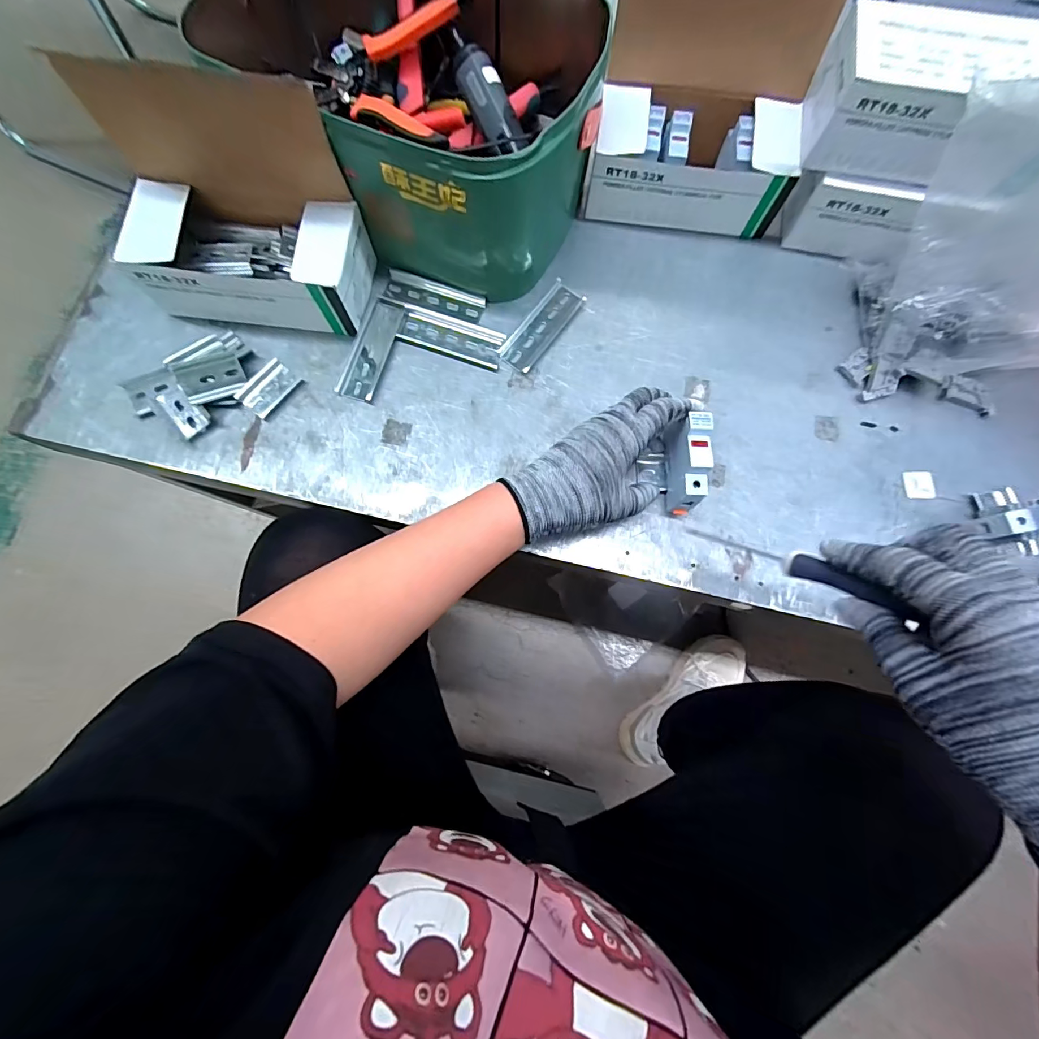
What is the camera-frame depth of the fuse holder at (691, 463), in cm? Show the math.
Edge pixels: (688, 413), (689, 512)
Real span parallel to the image plane: about 8.1 cm
Apparent span = sqrt((689 - 688)^2 + (512 - 413)^2) = 99 px
Focal length: about 450 px
Depth = focal length * real span / apparent span = 450 * 8.1 / 99 = 36.8 cm
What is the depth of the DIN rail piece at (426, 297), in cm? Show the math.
Edge pixels: (385, 284), (484, 312)
Real span parallel to the image plane: about 10.2 cm
Apparent span = sqrt((484 - 385)^2 + (312 - 284)^2) = 103 px
Depth = focal length * real span / apparent span = 450 * 10.2 / 103 = 44.6 cm
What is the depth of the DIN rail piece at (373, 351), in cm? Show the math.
Edge pixels: (390, 304), (351, 399)
Real span parallel to the image plane: about 9.8 cm
Apparent span = sqrt((390 - 351)^2 + (399 - 304)^2) = 103 px
Depth = focal length * real span / apparent span = 450 * 9.8 / 103 = 42.8 cm
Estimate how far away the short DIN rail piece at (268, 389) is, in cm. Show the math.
Edge pixels: (288, 367), (247, 409)
Real span parallel to the image plane: about 5.4 cm
Apparent span = sqrt((288 - 247)^2 + (409 - 367)^2) = 59 px
Depth = focal length * real span / apparent span = 450 * 5.4 / 59 = 41.2 cm
